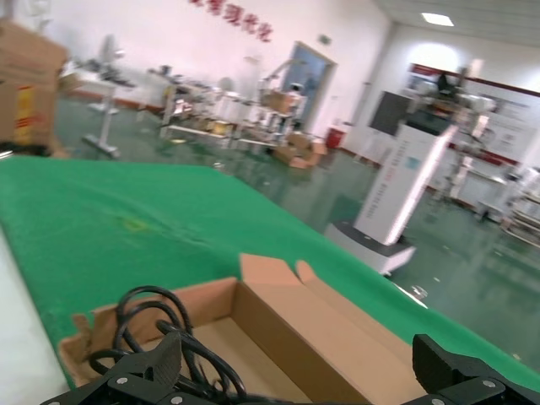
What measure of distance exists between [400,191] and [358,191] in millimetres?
2460

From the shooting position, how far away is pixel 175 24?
4299 mm

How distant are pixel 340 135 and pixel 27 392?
22.589 ft

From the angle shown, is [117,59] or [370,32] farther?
[370,32]

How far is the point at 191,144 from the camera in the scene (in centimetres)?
425.8

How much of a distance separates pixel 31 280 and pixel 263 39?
542.4 centimetres

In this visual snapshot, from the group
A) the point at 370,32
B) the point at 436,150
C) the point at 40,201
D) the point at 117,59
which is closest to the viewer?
the point at 40,201

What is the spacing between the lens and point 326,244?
0.754m

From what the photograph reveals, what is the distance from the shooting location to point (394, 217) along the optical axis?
90.20 inches

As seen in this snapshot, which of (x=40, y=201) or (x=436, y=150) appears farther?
(x=436, y=150)

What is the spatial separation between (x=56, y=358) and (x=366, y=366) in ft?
1.092

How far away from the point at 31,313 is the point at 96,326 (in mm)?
101

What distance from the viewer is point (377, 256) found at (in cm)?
218.0

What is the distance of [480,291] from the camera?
289.3 centimetres

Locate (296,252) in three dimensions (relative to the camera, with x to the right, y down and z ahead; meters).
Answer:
(0.050, 0.097, 0.669)

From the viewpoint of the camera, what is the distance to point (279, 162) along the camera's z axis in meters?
4.881

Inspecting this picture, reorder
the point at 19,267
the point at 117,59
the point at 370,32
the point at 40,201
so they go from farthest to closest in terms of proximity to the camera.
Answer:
the point at 370,32, the point at 117,59, the point at 40,201, the point at 19,267

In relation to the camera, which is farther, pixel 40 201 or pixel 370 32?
pixel 370 32

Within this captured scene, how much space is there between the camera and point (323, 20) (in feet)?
18.363

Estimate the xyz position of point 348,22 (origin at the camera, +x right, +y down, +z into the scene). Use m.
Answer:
(1.371, -3.279, 5.902)

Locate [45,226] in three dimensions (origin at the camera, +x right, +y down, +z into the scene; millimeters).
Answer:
(-326, 32, 471)

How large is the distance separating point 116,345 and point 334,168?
5.508 m

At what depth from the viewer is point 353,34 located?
608.7 cm
